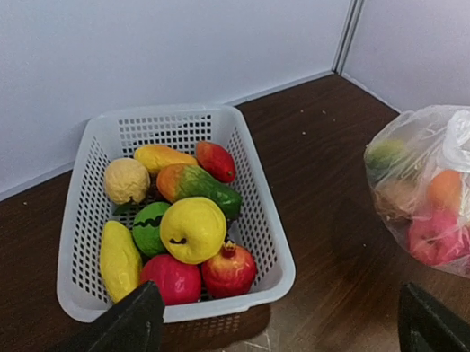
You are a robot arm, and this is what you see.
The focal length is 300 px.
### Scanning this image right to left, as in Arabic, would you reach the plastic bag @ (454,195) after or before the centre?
before

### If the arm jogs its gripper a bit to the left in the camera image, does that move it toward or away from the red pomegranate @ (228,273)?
toward

